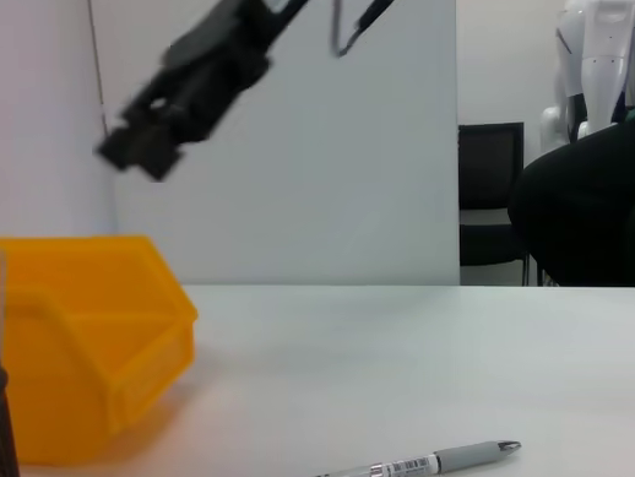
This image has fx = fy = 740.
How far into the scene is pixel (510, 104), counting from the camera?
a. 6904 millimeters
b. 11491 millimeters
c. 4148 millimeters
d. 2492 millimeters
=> d
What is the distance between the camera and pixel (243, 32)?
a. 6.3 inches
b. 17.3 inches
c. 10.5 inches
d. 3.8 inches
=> b
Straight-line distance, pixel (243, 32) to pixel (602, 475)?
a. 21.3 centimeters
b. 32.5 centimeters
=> b
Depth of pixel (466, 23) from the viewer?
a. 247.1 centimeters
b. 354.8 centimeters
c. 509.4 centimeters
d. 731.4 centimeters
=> a
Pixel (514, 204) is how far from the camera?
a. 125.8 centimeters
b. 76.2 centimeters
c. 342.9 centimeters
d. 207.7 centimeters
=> a
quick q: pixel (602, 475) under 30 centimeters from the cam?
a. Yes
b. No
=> b
